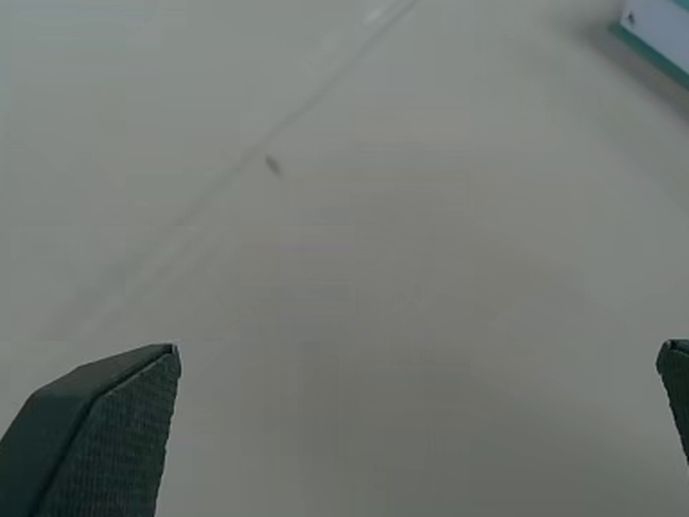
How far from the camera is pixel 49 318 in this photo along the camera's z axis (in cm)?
24.4

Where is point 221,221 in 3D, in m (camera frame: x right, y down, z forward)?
(-0.045, -0.013, 0.267)

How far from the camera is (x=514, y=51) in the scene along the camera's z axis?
31.7 cm

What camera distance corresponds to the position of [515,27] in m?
0.328

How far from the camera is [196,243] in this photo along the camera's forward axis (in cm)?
26.1

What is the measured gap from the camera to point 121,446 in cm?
7.8

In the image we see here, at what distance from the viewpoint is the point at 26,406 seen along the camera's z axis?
0.075 meters

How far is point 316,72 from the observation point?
31.8 centimetres

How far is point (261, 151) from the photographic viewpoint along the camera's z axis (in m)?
0.288

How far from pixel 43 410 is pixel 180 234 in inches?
7.68

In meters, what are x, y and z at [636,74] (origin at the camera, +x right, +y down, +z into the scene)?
(0.123, -0.077, 0.302)

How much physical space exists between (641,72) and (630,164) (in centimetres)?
5.6

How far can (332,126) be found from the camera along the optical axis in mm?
295

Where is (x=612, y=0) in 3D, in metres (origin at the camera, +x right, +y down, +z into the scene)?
(0.125, -0.119, 0.335)

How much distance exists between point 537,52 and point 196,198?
0.529ft
